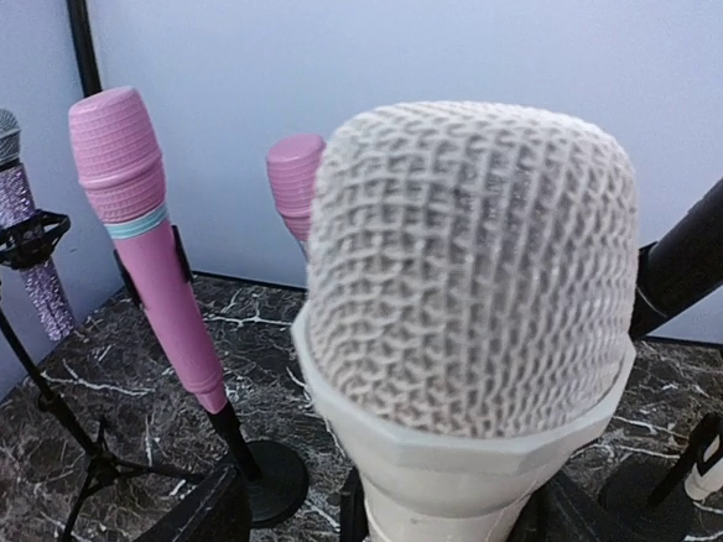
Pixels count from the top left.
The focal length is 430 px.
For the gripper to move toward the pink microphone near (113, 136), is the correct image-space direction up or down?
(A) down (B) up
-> (B) up
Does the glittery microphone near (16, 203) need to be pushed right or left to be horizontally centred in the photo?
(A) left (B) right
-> (B) right
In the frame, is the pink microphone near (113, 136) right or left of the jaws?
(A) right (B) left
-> (B) left
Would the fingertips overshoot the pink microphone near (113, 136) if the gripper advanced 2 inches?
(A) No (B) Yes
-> (A) No
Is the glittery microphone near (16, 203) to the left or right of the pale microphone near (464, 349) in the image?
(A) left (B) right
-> (A) left
